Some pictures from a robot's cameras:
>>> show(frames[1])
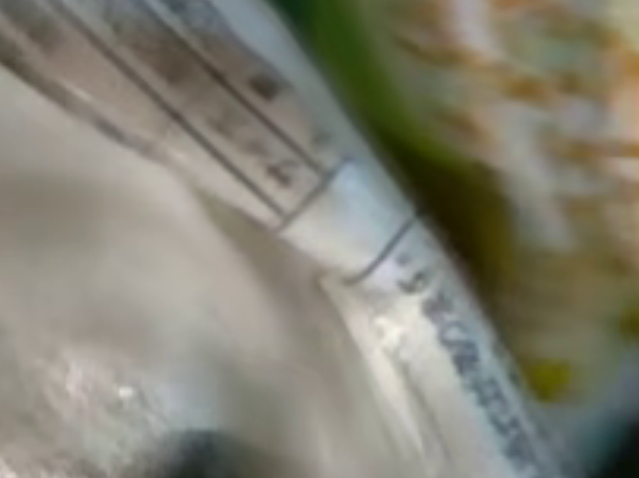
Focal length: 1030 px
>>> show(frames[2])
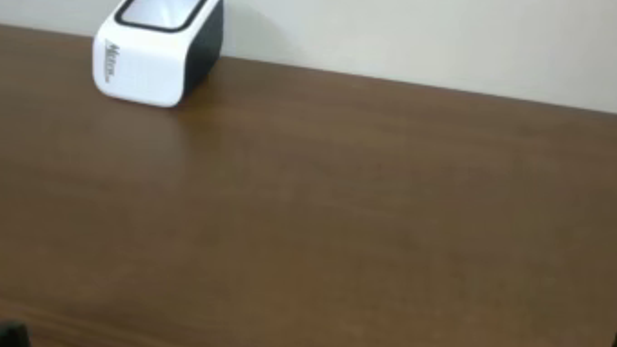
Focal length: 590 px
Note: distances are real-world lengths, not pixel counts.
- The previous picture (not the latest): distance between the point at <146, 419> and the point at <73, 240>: 0.021 m
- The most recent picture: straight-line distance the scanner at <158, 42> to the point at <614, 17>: 0.428 m
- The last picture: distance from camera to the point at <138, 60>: 0.517 m
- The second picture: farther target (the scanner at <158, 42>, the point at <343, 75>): The point at <343, 75>
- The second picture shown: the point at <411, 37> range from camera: 0.601 m
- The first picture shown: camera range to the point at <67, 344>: 0.119 m
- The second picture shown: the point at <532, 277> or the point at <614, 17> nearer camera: The point at <532, 277>
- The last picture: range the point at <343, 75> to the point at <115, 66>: 0.235 m
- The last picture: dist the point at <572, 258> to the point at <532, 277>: 0.041 m
